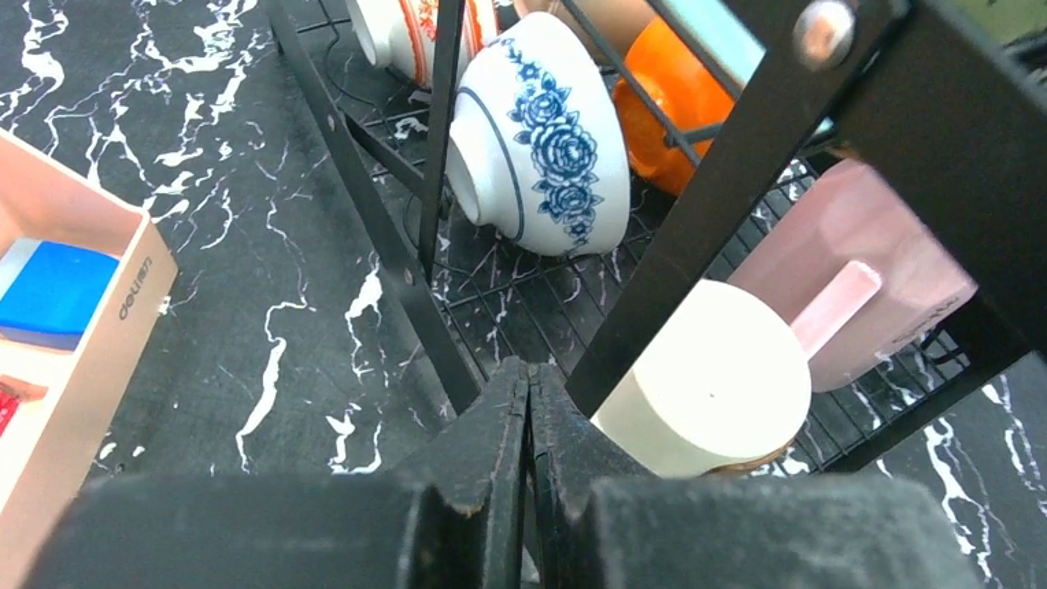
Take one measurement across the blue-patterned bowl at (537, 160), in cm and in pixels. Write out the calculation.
Actual size ≈ 10.2 cm
Edge pixels: (538, 13), (538, 252)
Size in pixels = 252 − 13 = 239 px
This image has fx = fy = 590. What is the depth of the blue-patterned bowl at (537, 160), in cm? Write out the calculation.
Depth = focal length × actual size ÷ size in pixels = 590 × 10.2 ÷ 239 = 25.2 cm
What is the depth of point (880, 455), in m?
0.309
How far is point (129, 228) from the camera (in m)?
0.258
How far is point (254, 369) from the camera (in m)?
0.273
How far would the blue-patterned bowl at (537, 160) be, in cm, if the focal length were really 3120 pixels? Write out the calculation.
Depth = focal length × actual size ÷ size in pixels = 3120 × 10.2 ÷ 239 = 133.2 cm
